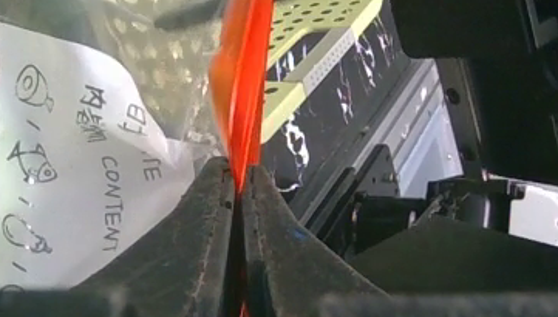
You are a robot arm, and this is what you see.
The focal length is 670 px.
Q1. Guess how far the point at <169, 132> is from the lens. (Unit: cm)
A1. 15.6 cm

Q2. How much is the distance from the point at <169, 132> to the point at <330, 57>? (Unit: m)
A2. 0.257 m

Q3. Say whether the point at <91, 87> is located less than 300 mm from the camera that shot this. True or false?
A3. true

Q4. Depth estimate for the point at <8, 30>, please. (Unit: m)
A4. 0.174 m

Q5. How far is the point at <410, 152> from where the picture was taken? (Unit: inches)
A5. 29.6 in

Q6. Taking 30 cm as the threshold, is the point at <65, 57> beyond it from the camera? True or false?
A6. false

